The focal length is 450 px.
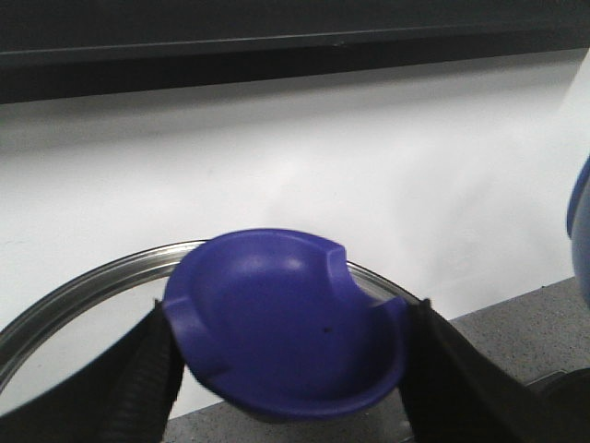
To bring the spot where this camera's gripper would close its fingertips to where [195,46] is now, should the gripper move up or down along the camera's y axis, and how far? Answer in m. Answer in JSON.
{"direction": "up", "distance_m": 0.106}

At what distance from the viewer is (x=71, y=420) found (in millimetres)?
64

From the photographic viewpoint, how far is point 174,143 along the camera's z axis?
29.9cm

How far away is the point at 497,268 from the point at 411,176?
19.3 centimetres

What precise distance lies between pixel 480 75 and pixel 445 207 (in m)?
0.123

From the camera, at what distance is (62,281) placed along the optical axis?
0.998ft

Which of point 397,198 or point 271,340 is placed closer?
point 271,340

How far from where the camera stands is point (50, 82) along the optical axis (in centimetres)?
20.0

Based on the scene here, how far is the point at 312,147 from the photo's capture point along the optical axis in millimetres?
345

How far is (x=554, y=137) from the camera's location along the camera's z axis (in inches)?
18.09

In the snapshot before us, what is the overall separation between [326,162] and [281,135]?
0.048 meters

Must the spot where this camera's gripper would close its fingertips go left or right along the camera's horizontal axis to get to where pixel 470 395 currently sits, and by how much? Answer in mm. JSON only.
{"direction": "right", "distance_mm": 29}

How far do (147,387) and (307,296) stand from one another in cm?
5.3

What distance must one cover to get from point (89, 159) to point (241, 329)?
0.209 meters

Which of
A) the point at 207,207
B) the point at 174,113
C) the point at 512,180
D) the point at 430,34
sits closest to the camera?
the point at 430,34

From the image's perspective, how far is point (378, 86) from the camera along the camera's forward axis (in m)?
0.348

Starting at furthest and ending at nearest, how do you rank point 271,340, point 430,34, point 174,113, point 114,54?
point 174,113 > point 430,34 > point 114,54 > point 271,340

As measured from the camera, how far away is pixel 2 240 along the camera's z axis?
278mm

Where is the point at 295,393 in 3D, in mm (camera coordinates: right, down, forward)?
(0, 42, 102)

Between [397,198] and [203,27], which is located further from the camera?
[397,198]

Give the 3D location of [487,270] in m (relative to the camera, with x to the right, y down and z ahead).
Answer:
(0.213, 0.075, 0.508)

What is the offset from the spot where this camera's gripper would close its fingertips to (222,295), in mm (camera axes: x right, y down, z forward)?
(-19, -9, 3)

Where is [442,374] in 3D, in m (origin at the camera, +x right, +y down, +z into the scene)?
(0.028, 0.032, 0.087)

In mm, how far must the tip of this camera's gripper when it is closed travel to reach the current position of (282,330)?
3

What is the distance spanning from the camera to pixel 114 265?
0.179 meters

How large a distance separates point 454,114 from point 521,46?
0.091 metres

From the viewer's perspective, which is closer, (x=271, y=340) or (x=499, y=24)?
(x=271, y=340)
